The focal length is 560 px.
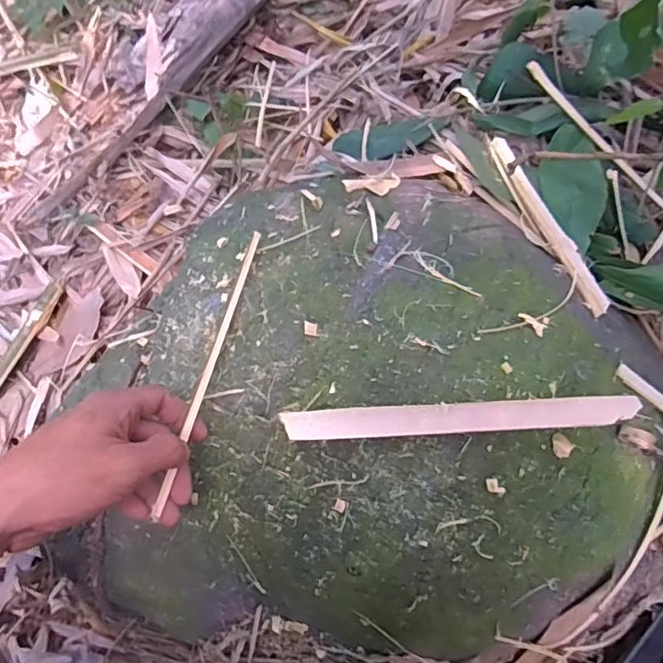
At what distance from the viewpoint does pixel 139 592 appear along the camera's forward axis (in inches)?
16.94

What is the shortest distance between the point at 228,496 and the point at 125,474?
0.383ft

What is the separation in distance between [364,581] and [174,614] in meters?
0.161

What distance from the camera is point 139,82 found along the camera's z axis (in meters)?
0.928

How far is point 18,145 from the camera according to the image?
0.977m

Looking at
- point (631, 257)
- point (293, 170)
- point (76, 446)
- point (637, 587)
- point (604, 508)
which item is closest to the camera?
point (76, 446)

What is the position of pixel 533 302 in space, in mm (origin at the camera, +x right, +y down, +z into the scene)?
(155, -22, 425)

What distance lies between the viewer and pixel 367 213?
1.586 feet

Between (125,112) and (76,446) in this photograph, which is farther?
(125,112)

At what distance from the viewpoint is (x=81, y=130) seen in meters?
0.947

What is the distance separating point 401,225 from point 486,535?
0.252 metres

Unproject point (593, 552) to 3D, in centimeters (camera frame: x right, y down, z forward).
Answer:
(19.1, 16.1, 39.6)

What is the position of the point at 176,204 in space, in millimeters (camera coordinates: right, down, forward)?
(-228, -187, 835)

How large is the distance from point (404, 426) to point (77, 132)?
0.839 metres

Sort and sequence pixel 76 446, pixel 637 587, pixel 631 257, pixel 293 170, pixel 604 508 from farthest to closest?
pixel 293 170
pixel 631 257
pixel 637 587
pixel 604 508
pixel 76 446

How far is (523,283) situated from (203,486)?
29.1 centimetres

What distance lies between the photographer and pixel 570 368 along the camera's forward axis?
39.8 centimetres

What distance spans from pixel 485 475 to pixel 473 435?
0.098ft

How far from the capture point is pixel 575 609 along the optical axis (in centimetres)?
42.2

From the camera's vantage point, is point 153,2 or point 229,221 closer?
point 229,221

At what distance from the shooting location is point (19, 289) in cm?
85.3

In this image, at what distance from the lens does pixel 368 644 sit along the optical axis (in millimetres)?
427

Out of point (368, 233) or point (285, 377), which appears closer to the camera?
point (285, 377)
